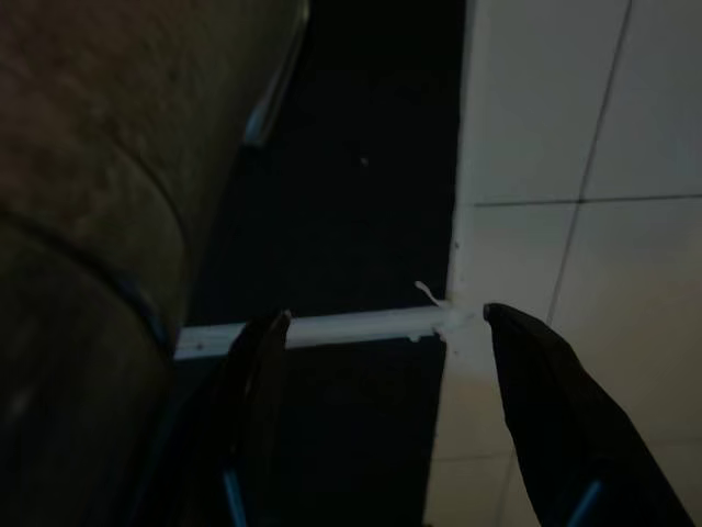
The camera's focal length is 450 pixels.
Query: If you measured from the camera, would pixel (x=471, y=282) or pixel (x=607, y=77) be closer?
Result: Should be pixel (x=607, y=77).
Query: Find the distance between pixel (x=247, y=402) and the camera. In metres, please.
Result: About 0.075 m from the camera.
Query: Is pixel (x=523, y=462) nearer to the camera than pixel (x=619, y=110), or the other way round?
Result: Pixel (x=523, y=462) is closest.
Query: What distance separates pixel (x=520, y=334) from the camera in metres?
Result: It's about 0.093 m away.
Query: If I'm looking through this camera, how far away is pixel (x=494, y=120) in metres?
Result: Depth: 0.573 m.
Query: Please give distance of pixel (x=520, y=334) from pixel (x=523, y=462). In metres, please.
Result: It's about 0.025 m.
